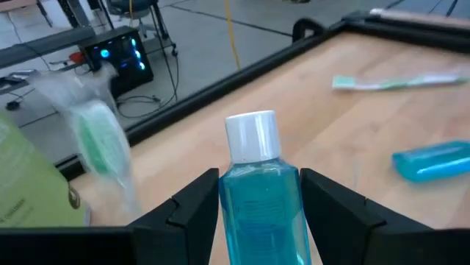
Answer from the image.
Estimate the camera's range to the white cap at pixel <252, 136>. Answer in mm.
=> 99 mm.
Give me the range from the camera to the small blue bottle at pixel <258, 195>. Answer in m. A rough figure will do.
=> 0.09 m.
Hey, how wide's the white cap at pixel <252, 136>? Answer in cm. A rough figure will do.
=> 2 cm.
